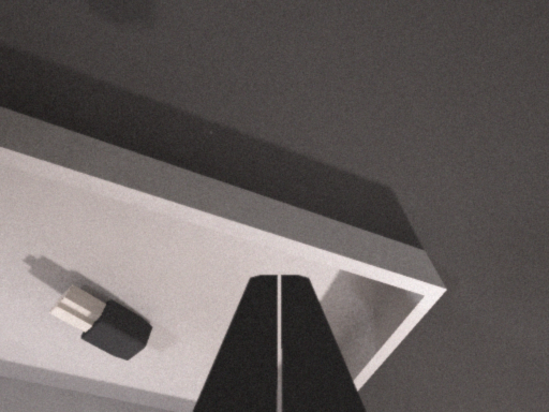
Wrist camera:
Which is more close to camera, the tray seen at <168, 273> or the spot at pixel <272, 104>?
When the tray seen at <168, 273> and the spot at pixel <272, 104> are compared by distance to the camera, the closer is the spot at pixel <272, 104>.
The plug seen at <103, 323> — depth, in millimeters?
The estimated depth of the plug seen at <103, 323> from the camera is 135mm.
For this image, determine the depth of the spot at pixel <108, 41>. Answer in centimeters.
The camera is separated from the spot at pixel <108, 41> by 9.9cm.
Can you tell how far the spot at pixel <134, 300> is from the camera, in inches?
In camera coordinates, the spot at pixel <134, 300> has a depth of 5.7in.
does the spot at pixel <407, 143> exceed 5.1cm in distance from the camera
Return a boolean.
True
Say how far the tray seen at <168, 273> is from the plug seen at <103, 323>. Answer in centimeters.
Between the tray seen at <168, 273> and the plug seen at <103, 323>, the distance is 3.0cm.
